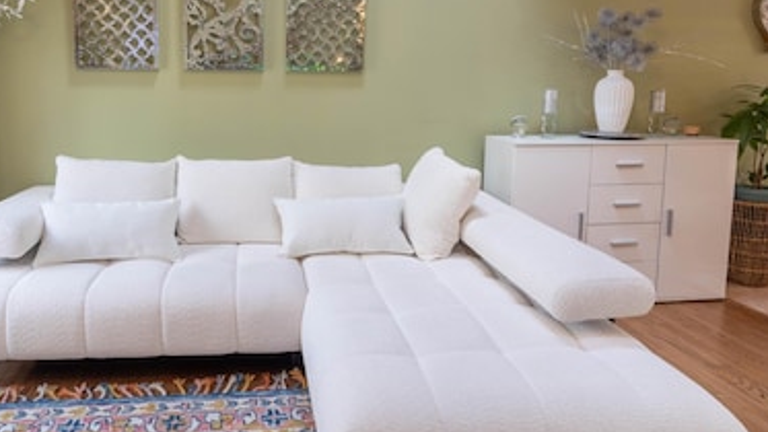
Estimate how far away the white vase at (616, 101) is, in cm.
318.8
